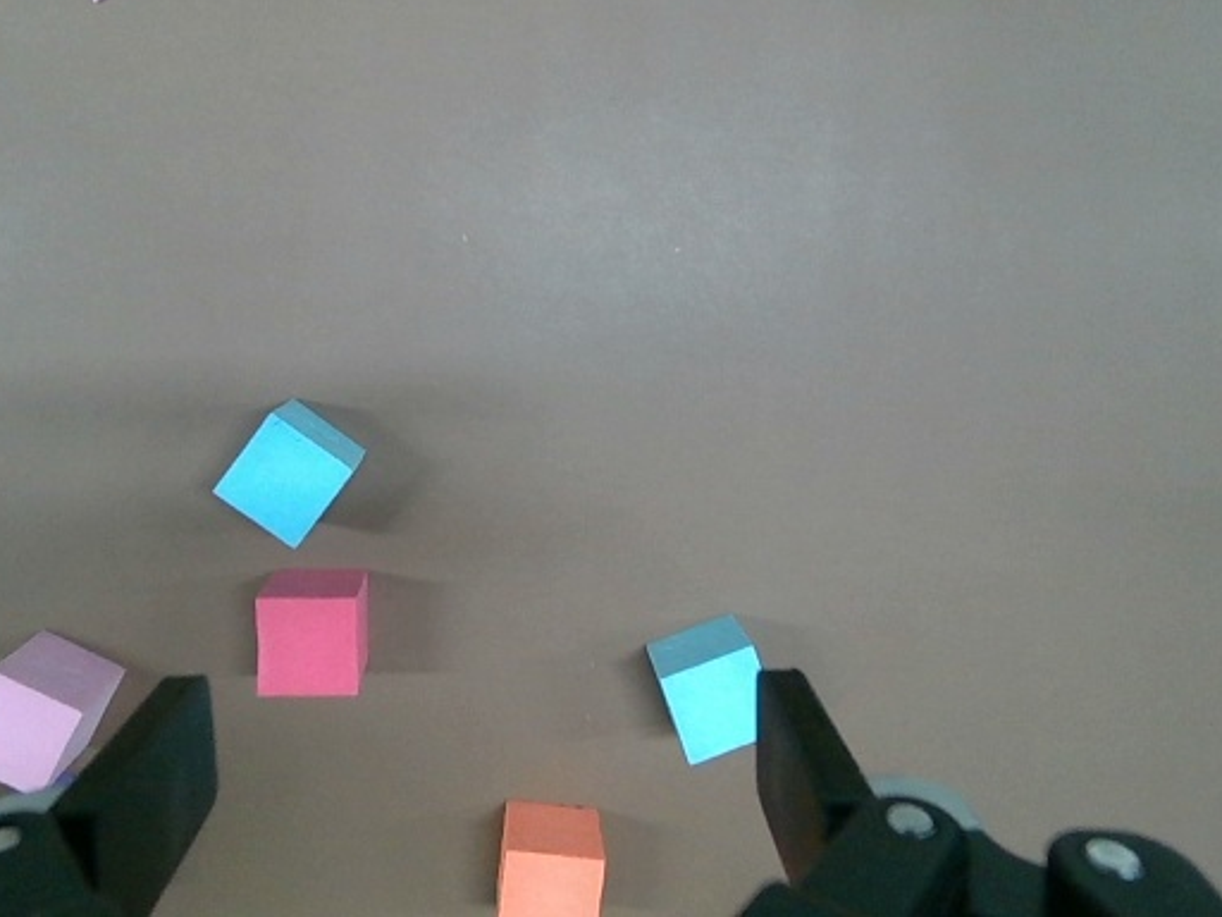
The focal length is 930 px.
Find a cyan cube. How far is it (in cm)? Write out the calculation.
Pixel: (294, 464)
Edge pixels: (253, 522), (326, 422)
Size in pixels = √((326 - 253)² + (522 - 422)²) = 124 px
Actual size ≈ 7.3 cm
Distance = focal length × actual size / size in pixels = 930 × 7.3 / 124 = 54.8 cm
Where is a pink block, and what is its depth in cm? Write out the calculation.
Pixel: (311, 612)
Edge pixels: (311, 569), (311, 696)
Size in pixels = 696 - 569 = 127 px
Actual size ≈ 7.7 cm
Distance = focal length × actual size / size in pixels = 930 × 7.7 / 127 = 56.4 cm
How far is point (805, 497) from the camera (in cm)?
61.5
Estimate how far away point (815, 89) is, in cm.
59.8
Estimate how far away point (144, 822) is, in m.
0.12
